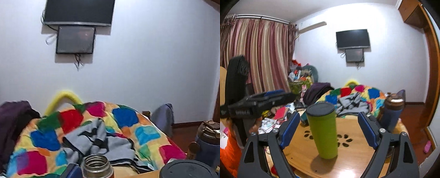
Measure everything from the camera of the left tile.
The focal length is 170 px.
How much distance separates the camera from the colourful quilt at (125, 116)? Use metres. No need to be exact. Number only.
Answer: 1.0
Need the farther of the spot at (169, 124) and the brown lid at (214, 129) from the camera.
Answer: spot at (169, 124)
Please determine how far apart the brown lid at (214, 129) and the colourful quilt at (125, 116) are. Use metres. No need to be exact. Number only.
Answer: 0.7
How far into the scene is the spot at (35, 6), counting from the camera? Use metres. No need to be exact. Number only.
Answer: 1.6
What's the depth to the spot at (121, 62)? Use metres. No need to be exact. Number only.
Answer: 2.0
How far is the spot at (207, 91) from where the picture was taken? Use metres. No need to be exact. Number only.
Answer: 2.3
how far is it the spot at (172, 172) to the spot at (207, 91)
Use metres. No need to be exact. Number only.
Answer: 2.6
